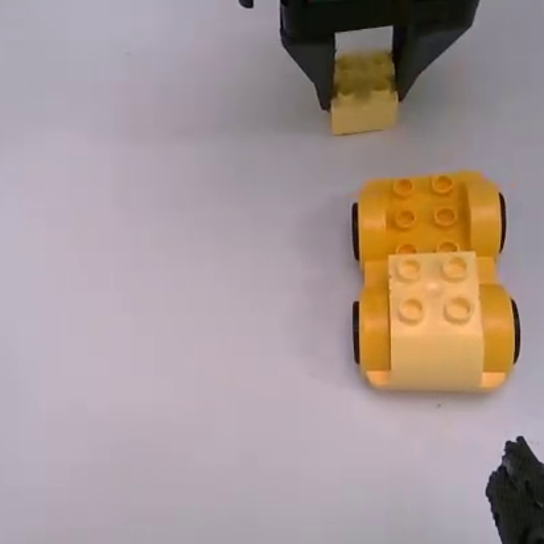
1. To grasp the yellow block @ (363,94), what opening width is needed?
I'd estimate 0.029 m.
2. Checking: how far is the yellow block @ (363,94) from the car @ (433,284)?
Straight line: 0.114 m.
